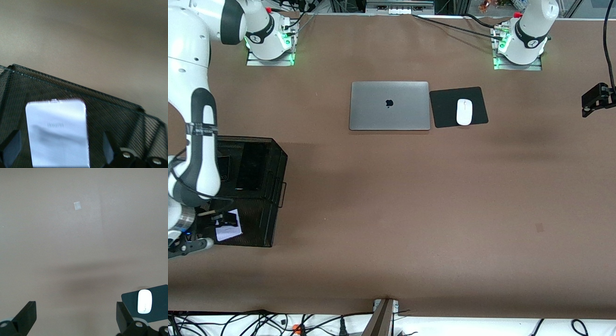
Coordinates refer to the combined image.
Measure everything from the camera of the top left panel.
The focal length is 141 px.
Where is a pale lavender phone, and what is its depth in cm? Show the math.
Pixel: (57, 137)
Edge pixels: (28, 137), (87, 133)
Size in the image = √((87 − 28)² + (137 − 133)²) = 59 px
True size ≈ 7.2 cm
Distance from the camera = focal length × true size / size in the image = 141 × 7.2 / 59 = 17.2 cm
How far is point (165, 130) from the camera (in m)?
0.162
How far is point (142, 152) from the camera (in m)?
0.197
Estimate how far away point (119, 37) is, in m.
0.234
